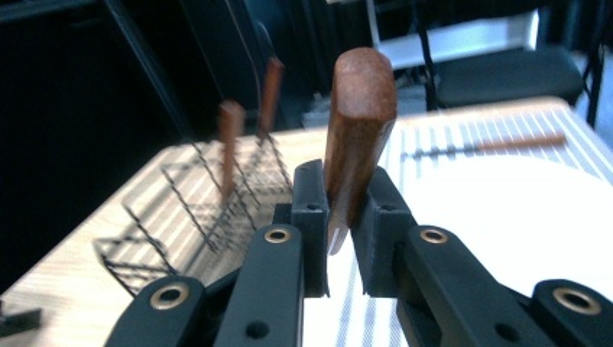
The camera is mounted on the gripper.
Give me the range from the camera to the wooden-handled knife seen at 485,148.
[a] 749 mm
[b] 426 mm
b
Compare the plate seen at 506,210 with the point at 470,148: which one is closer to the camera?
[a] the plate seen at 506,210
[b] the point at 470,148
a
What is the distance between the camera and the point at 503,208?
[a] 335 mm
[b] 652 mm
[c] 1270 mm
a
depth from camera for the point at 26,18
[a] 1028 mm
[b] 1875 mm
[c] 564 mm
a
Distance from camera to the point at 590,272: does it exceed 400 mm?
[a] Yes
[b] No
b
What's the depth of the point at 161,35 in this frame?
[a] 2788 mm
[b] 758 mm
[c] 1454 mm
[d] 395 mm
c
